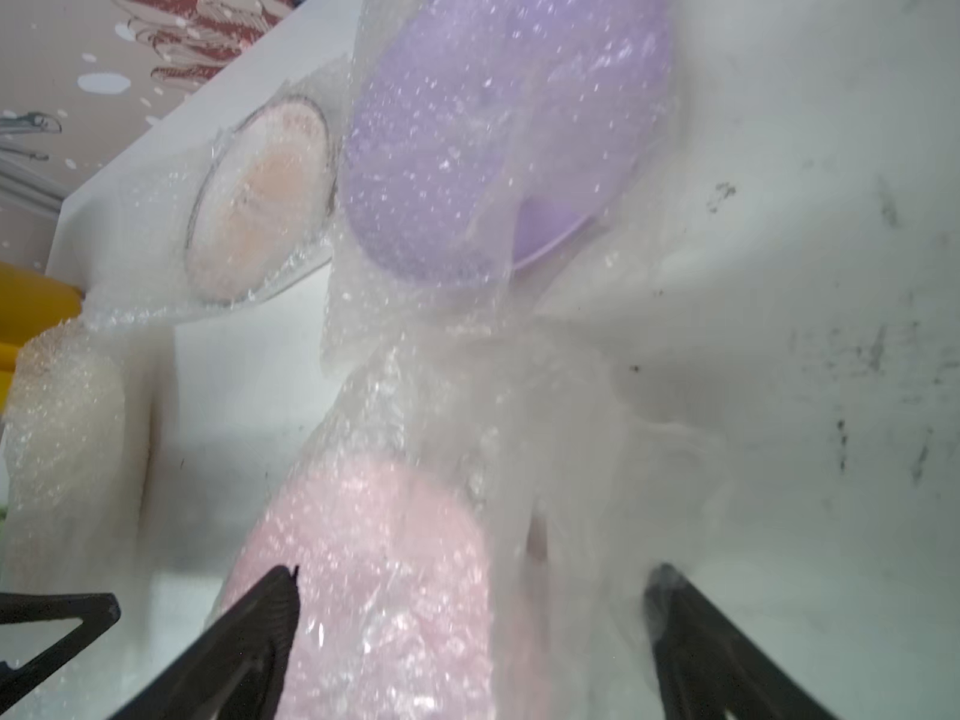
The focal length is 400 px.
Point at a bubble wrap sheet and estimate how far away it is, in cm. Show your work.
Pixel: (513, 103)
Endpoints: (338, 180), (663, 180)
Size in the image = 663 − 338 = 325 px
Physical size ≈ 19.2 cm
Distance = focal length × physical size / size in the image = 400 × 19.2 / 325 = 23.6 cm
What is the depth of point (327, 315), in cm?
27.3
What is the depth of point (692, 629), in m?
0.076
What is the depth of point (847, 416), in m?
0.145
